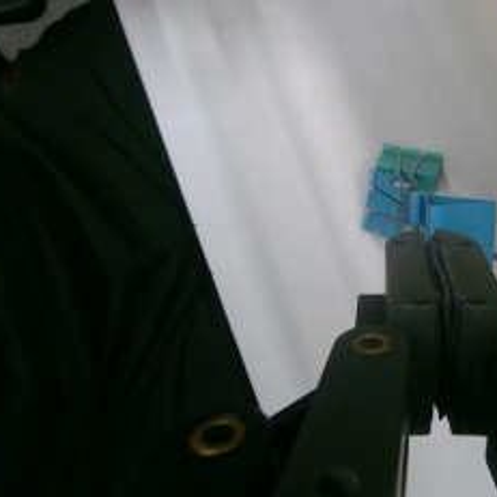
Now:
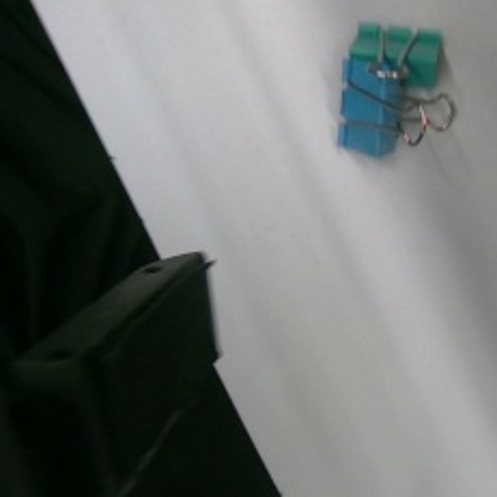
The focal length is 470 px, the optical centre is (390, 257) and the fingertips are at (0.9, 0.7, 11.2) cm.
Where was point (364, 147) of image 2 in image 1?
[381, 231]
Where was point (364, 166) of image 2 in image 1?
[380, 245]
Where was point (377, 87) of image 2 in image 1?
[394, 191]
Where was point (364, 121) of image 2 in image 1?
[383, 214]
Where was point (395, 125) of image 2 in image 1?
[405, 218]
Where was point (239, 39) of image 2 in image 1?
[297, 149]
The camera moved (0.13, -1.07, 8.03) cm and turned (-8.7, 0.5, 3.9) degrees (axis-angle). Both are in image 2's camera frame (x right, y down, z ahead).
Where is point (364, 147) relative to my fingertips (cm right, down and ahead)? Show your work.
In image 1: (381, 231)
Lens distortion: small
With the camera's turn undone = (381, 231) rotated by (8.7, -0.5, -3.9) degrees = (372, 159)
Shift in y = 159 − 147 = 12 px
Pixels from centre = 159 − 257 = -98 px
Depth = (focal length × move down − pixels from centre × move ahead) / shift = (470 × (-1.07) − (-98) × 8.03) / 12 = (-502.9 − (-786.94)) / 12 = 284.04 / 12 = 23.7 cm
Right of the camera = (x − centre x) × depth / focal length = (364 − 390) × 23.7 / 470 = -1.3 cm
Down from the camera = (y − centre y) × depth / focal length = (147 − 257) × 23.7 / 470 = -5.5 cm
Offset = (right, down, depth) − fingertips = (-1.3, -5.5, 23.7) − (0.9, 0.7, 11.2) = (-2.2, -6.2, 12.5) cm
Between the fingers? no
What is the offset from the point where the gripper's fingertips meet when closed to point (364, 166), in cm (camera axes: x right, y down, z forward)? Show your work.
In image 1: (380, 245)
Lens distortion: small
With the camera's turn undone = (380, 245) rotated by (8.7, -0.5, -3.9) degrees = (372, 174)
Shift in x = 372 − 364 = 8 px, too small to triangulate
Depth ≈ 24.0 cm
Right of the camera = (x − centre x) × depth / focal length = (364 − 390) × 24.0 / 470 = -1.3 cm
Down from the camera = (y − centre y) × depth / focal length = (166 − 257) × 24.0 / 470 = -4.6 cm
Offset = (right, down, depth) − fingertips = (-1.3, -4.6, 24.0) − (0.9, 0.7, 11.2) = (-2.2, -5.3, 12.8) cm
Between the fingers? no
